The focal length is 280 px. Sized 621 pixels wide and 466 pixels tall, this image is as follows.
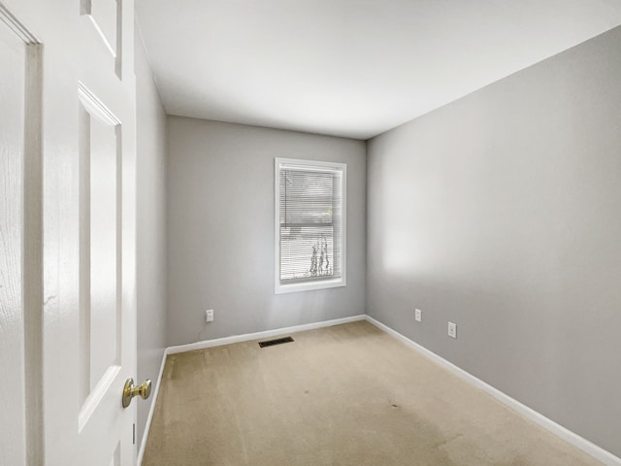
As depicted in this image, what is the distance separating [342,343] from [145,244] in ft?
7.41

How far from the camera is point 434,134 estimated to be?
110 inches

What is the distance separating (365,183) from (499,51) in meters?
2.11

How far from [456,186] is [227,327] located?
273 cm

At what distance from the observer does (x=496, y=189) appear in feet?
7.27

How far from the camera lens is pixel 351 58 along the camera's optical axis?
6.29ft

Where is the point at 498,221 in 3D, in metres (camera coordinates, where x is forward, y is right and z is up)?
(2.20, 1.46, 0.09)

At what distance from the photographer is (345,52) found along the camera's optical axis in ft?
6.07

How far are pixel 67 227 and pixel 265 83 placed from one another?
7.11 feet

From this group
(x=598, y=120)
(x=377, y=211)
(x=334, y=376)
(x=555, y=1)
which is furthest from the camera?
(x=377, y=211)

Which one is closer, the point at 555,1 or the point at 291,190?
the point at 555,1

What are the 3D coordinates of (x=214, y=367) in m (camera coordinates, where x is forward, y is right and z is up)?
(2.64, -0.89, -1.25)

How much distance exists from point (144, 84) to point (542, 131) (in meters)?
2.64

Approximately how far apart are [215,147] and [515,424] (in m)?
3.46

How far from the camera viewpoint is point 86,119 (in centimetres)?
55

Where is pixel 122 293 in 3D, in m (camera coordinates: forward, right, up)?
(0.74, -0.49, -0.16)

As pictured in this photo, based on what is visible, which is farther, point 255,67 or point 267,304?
point 267,304

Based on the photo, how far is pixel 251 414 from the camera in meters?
2.01

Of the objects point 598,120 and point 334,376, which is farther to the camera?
point 334,376

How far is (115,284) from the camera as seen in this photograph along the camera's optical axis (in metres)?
0.70

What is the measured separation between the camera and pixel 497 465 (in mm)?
1595

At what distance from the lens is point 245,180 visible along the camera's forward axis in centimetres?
318

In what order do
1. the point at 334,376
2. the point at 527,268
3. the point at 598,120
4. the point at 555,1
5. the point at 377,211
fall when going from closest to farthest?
the point at 555,1 → the point at 598,120 → the point at 527,268 → the point at 334,376 → the point at 377,211
